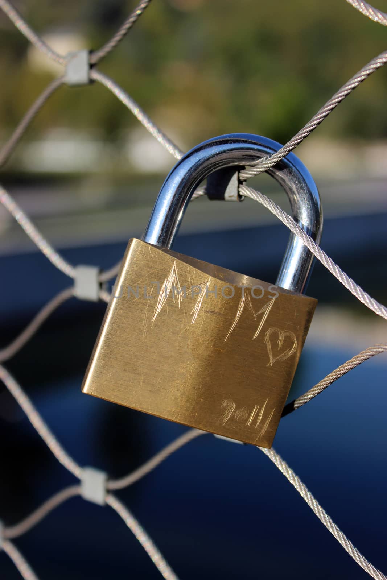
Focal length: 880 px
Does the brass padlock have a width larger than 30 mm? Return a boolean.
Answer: true
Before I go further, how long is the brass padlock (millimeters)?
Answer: 67
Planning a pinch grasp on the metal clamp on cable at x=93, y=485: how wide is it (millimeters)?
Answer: 8
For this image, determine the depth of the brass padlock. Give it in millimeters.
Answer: 198
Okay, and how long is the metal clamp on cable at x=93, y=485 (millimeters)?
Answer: 12
